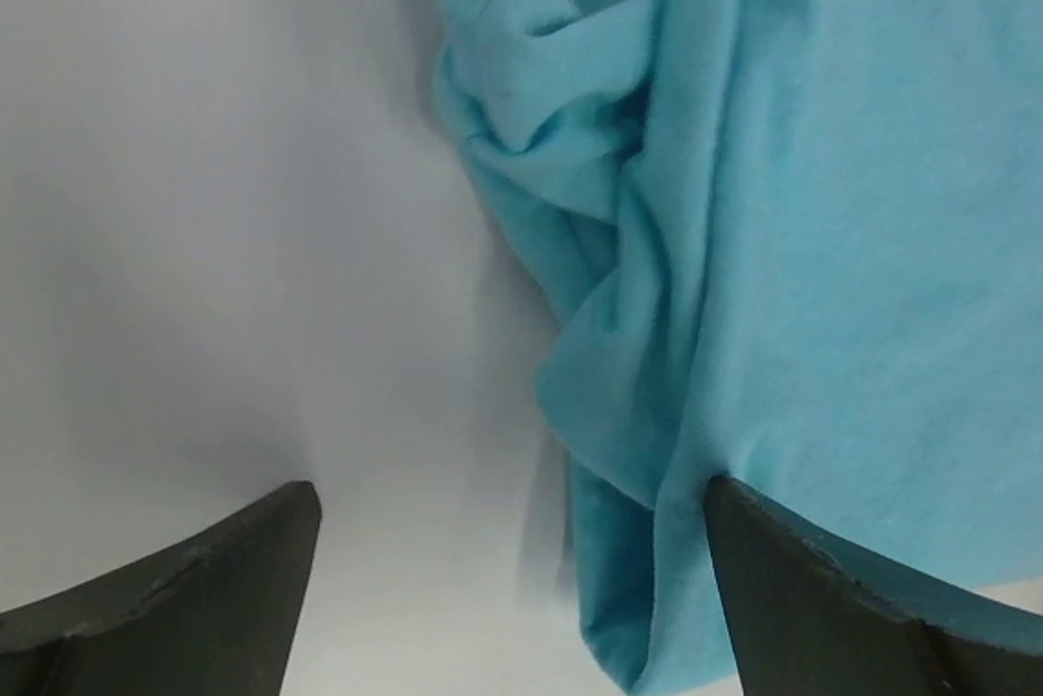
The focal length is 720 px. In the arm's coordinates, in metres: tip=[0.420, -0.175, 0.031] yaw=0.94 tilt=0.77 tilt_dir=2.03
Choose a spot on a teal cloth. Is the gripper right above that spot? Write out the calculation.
Teal cloth: at (791, 198)
Where the gripper would land: (474, 475)
Offset right in the picture ~ 0.053 m
Offset up in the picture ~ 0.060 m
Picture right, in the arm's axes = (cos(yaw), sin(yaw)) = (cos(0.94), sin(0.94)) = (0.590, 0.808)
Picture up, in the arm's axes = (-sin(yaw), cos(yaw)) = (-0.808, 0.590)
Move = offset right * picture right + offset up * picture up = 0.053 * (0.590, 0.808) + 0.060 * (-0.808, 0.590) = (-0.017, 0.078) m
Goal = tip + move = (0.420, -0.175) + (-0.017, 0.078) = (0.403, -0.097) m
Length of the move = sqrt((-0.017)**2 + 0.078**2) = 0.080 m
Lined up (within 0.02 m)? 0.080 >= 0.02, so no
